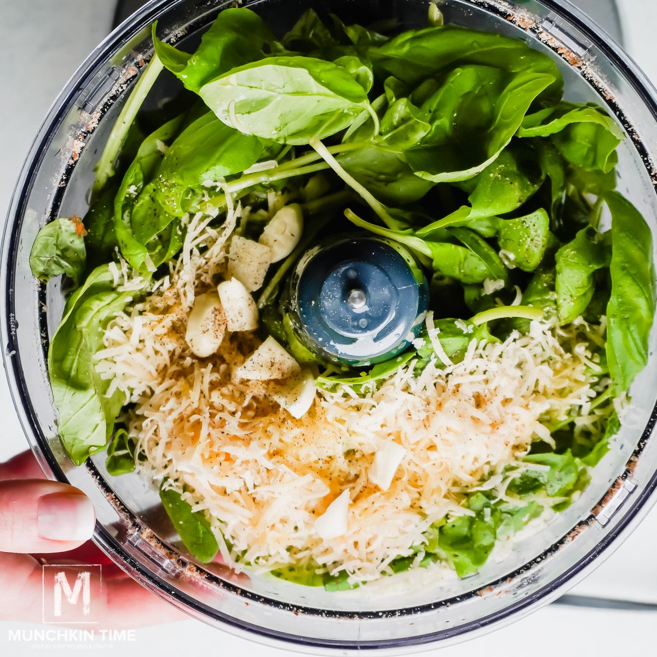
What's the depth of the chopped garlic clove seen at x=206, y=325 in this frame? approximately 0.237 m
Measure the straight-line distance from the chopped garlic clove seen at x=206, y=325 to the grated white cheese seen at x=333, y=431. approximately 0.045 m
The basil leaf seen at x=81, y=369 is how far from the camera? approximately 0.237 m
Would you say the grated white cheese seen at x=333, y=431 lies more than 0.2 m from where the camera is? yes
